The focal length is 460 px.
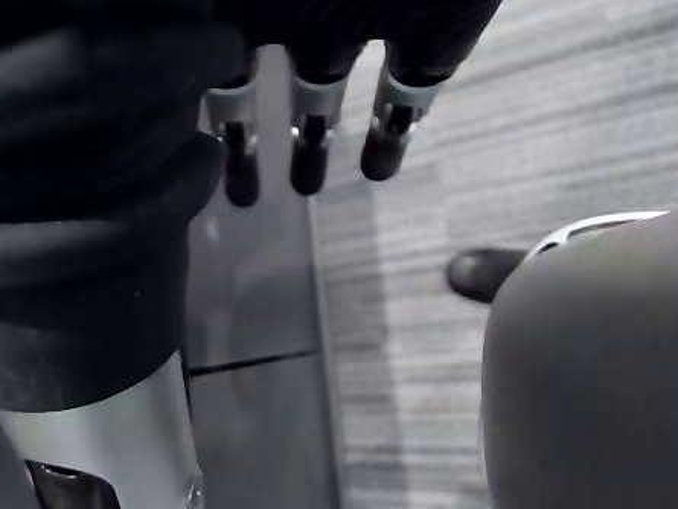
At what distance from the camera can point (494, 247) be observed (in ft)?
1.868

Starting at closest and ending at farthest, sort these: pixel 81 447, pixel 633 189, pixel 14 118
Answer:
pixel 14 118 → pixel 81 447 → pixel 633 189

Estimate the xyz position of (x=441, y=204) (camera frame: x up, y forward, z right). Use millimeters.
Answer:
(61, 593, 125)

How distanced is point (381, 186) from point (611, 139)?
25.6 centimetres

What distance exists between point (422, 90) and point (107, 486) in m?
0.118

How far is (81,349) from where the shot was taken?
54mm

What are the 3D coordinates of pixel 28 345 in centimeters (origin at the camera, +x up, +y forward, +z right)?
(-1.1, 5.1, -3.7)

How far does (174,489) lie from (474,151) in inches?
22.31

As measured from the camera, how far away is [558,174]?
55.2 cm

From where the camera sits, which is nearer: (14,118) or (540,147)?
(14,118)

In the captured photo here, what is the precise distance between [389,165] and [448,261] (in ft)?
1.419

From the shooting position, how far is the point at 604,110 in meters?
0.540

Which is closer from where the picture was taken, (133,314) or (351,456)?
(133,314)

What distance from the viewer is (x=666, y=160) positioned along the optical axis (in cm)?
52.1

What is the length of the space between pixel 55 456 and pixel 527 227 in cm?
56.4

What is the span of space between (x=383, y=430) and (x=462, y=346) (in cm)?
14.8

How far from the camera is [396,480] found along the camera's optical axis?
586 millimetres

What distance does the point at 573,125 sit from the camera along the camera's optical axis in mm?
549

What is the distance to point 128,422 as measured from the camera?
0.204 feet

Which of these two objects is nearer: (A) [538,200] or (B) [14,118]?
(B) [14,118]

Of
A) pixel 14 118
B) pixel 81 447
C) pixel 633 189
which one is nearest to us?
pixel 14 118

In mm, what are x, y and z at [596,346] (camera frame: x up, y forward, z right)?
(-20, 104, 54)

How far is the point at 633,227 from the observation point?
10.8 cm
